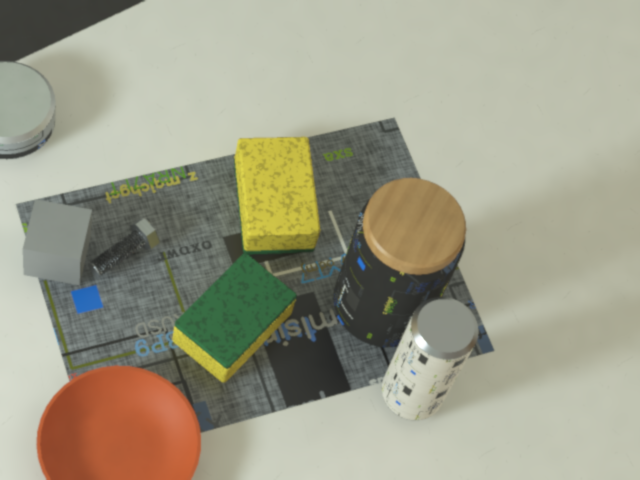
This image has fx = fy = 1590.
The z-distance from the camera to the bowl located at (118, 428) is 1.28m.
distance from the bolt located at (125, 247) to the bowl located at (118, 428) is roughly 0.16m
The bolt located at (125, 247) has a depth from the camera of 1.34m.
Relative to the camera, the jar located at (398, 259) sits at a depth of 1.22m.
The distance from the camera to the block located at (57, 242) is 1.30m.
